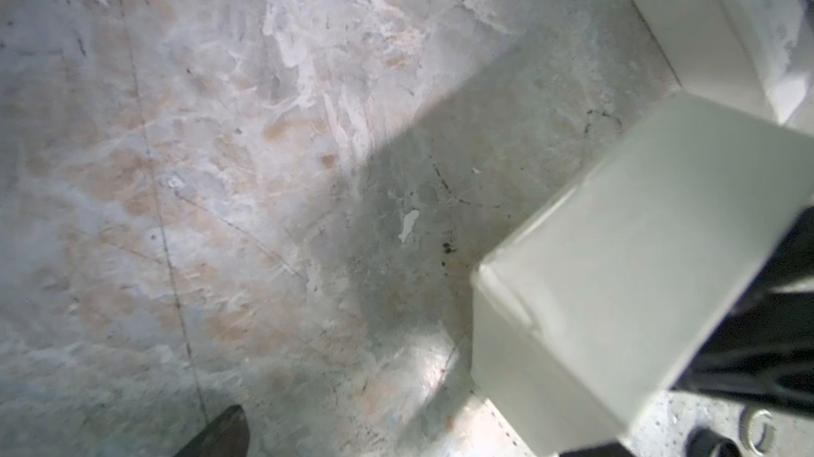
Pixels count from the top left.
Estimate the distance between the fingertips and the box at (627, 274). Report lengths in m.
0.068 m
